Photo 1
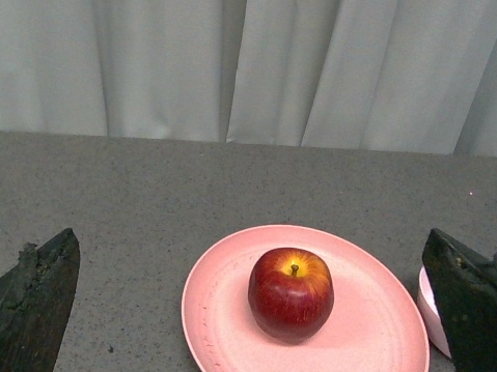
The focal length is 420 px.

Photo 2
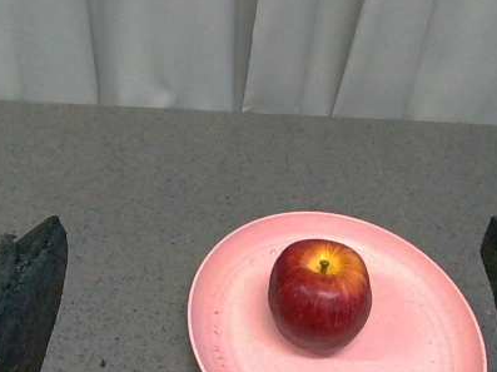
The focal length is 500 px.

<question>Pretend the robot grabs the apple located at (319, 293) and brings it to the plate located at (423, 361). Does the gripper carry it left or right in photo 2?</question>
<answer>right</answer>
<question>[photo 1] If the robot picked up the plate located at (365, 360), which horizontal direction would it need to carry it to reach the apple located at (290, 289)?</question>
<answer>left</answer>
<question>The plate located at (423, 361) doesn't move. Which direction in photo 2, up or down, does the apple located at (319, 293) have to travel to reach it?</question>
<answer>down</answer>
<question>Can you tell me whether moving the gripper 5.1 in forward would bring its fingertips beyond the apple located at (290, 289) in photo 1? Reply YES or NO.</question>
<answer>NO</answer>
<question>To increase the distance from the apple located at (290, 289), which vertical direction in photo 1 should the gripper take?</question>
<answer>up</answer>
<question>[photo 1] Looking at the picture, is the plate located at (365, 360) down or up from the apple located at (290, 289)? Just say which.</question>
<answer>down</answer>
